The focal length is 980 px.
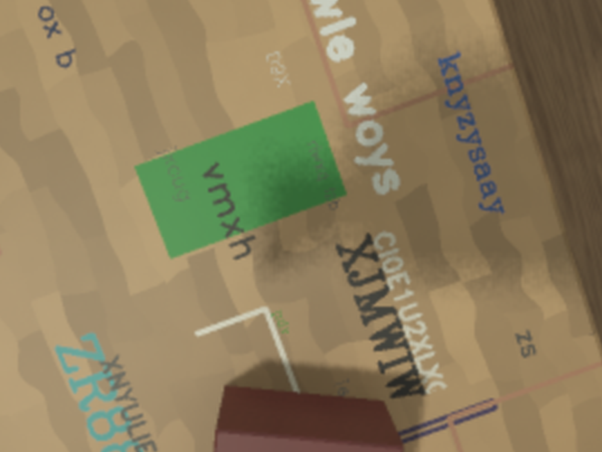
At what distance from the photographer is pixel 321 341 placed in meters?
0.33

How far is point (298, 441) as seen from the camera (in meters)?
0.28

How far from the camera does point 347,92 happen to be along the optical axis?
32.6 cm

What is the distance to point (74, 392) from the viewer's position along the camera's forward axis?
1.085 ft

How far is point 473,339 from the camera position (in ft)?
1.09

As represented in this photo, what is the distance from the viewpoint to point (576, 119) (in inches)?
40.86

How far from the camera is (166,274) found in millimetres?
329
